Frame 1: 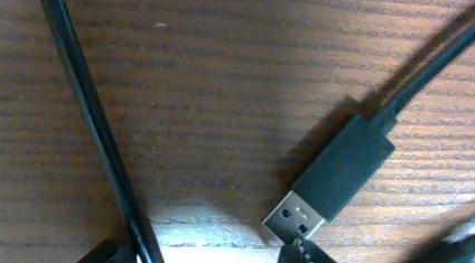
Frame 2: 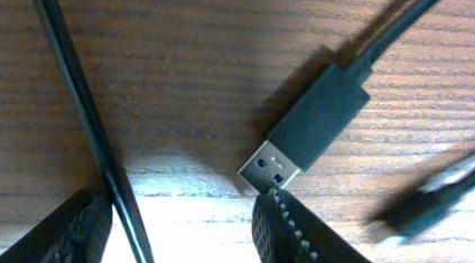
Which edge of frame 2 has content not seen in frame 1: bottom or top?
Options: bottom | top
bottom

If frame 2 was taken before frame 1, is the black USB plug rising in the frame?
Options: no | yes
no

